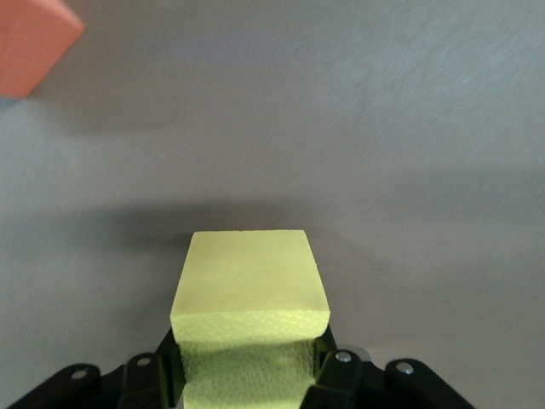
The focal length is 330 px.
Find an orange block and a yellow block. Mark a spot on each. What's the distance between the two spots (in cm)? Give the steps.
Orange block: at (38, 29), depth ≈ 16.6 cm
Yellow block: at (250, 310), depth ≈ 11.7 cm
Difference across the image ≈ 16.9 cm
Depth difference = 16.6 - 11.7 = 4.9 cm
Straight-line distance = √(difference across the image² + depth difference²) = √(16.9² + 4.9²) = 17.6 cm
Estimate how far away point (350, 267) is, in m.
0.21
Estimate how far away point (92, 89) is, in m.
0.20
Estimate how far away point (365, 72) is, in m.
0.19
